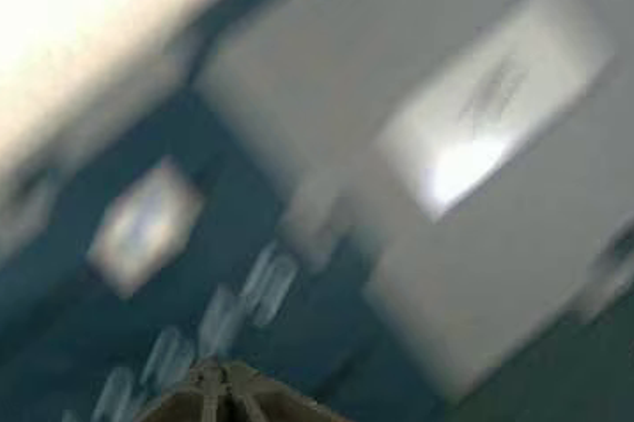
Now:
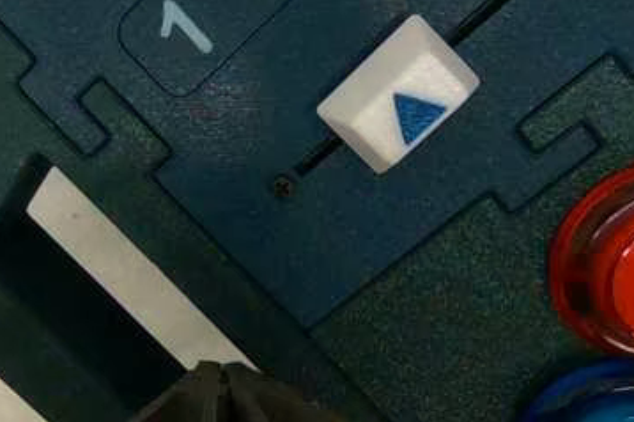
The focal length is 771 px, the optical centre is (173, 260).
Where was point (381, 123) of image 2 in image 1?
out of view
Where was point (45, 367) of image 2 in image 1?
out of view
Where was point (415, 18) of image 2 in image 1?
out of view
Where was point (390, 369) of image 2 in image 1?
out of view
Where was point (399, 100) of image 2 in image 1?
out of view
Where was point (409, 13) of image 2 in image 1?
out of view
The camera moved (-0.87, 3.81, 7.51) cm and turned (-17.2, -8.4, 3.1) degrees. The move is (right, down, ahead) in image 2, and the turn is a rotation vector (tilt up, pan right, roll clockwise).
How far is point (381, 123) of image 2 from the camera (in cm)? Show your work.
Match in image 1: out of view, so can't triangulate
Depth ~ 10.0 cm
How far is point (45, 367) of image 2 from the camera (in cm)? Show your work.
Match in image 1: out of view, so can't triangulate
Depth ~ 13.6 cm
